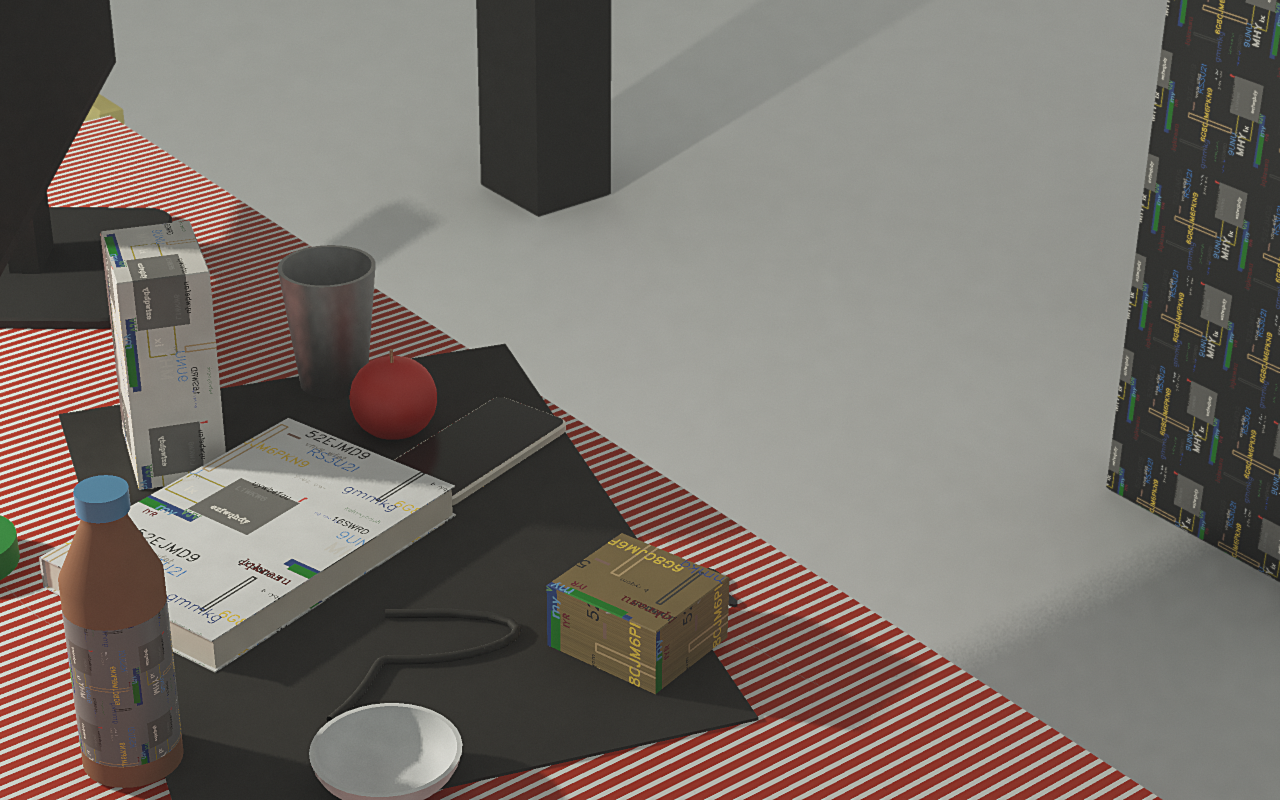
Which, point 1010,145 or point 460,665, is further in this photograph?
point 1010,145

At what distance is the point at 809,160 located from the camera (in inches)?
175.29

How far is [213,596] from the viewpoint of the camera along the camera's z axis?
1.47 metres

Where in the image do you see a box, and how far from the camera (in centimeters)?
(637, 612), 141.8 centimeters

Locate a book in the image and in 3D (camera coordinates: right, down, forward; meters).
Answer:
(274, 534), at (-0.244, 0.090, 1.535)

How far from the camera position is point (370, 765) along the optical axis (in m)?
1.35

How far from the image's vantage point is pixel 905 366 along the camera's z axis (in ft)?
12.19

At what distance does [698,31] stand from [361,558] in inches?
144.94

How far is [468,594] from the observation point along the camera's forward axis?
1518mm

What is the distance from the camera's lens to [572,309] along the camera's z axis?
3881 millimetres

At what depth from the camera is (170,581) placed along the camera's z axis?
4.870ft

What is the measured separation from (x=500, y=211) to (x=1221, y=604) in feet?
5.40

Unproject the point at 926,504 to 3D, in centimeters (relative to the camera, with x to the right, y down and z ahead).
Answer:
(41.6, 15.2, 334.2)

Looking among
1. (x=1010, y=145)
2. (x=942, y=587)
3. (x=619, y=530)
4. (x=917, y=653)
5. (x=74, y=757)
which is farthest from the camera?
(x=1010, y=145)

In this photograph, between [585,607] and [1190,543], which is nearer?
[585,607]

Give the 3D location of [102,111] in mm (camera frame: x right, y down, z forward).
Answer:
(-772, -414, 3301)

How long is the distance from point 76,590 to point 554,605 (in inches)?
12.23

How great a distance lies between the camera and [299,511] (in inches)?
61.44

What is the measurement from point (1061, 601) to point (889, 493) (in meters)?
0.35
